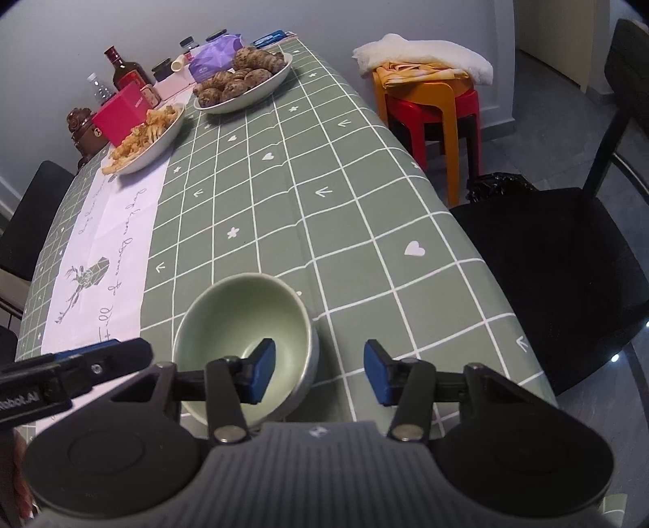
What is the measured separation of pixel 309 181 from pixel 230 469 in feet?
0.93

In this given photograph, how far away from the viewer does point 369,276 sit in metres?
0.23

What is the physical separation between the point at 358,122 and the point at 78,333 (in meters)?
0.46

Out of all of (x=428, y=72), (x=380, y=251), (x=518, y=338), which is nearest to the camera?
(x=518, y=338)

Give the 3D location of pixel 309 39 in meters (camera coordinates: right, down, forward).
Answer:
(-0.033, -0.732, 0.744)

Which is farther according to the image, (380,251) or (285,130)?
(285,130)

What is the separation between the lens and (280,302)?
19.2 cm

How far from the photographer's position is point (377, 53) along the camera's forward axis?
2.232 feet

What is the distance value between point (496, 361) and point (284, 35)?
893mm

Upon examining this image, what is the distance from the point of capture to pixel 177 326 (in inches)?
10.41

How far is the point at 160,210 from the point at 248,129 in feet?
0.56

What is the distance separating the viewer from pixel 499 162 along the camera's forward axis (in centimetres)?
113.7

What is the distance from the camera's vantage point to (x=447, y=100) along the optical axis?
0.65 m

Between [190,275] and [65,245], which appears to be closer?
[190,275]

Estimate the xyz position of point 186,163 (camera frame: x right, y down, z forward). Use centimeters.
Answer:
(-20.6, -16.9, 41.7)

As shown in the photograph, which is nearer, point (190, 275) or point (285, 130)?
point (190, 275)

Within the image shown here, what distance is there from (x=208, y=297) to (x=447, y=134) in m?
0.80

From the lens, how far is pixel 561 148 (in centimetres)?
106.0

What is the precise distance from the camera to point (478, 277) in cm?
19.6

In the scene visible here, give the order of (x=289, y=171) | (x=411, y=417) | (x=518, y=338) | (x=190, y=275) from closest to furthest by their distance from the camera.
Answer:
(x=411, y=417)
(x=518, y=338)
(x=190, y=275)
(x=289, y=171)

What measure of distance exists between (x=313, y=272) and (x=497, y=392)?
18.2cm

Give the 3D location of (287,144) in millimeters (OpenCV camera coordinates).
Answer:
(-40, -157, 346)

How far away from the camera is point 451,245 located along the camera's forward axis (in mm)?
214
